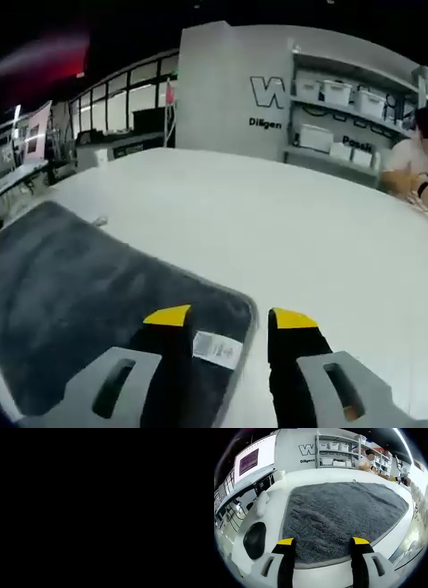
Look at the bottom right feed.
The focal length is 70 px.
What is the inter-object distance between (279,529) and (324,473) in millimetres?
599

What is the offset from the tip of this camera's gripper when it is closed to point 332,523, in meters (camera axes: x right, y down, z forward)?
(0.025, -0.016, 0.031)

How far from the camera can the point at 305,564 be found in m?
0.086

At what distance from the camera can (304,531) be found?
0.458ft

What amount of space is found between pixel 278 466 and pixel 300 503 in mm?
3176

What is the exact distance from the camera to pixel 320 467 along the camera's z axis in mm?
2234

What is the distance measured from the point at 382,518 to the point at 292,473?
945 mm

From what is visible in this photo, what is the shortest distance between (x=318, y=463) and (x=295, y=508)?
8.245 feet

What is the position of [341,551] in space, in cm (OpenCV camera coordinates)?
(3.3, 7.5, 10.4)

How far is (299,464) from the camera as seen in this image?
2.455 meters

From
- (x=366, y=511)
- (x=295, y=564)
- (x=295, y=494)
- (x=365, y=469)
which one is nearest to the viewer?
(x=295, y=564)

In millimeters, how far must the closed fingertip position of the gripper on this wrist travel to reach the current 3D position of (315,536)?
13

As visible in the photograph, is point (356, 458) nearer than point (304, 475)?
No

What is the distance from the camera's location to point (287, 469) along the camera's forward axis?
2.413 m

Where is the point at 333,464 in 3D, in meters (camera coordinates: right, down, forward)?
(0.428, -1.704, 2.321)

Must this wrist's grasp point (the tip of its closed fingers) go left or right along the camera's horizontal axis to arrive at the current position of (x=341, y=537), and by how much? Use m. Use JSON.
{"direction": "right", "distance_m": 0.040}

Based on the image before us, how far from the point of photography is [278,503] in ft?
0.761

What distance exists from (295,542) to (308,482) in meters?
0.347

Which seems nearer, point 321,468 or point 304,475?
point 304,475

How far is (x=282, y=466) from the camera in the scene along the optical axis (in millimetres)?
2242

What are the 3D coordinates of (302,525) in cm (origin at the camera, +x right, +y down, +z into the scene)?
(-4.4, 3.9, 15.0)

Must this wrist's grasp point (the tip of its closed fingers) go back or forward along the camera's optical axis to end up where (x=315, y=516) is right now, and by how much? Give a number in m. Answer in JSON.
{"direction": "forward", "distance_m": 0.049}

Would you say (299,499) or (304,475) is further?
(304,475)

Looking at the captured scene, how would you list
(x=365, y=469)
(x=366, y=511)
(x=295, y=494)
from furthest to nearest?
1. (x=365, y=469)
2. (x=295, y=494)
3. (x=366, y=511)

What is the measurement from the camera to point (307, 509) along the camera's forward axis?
0.637 ft

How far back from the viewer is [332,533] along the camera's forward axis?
0.445ft

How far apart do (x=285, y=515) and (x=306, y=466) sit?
3.088 m
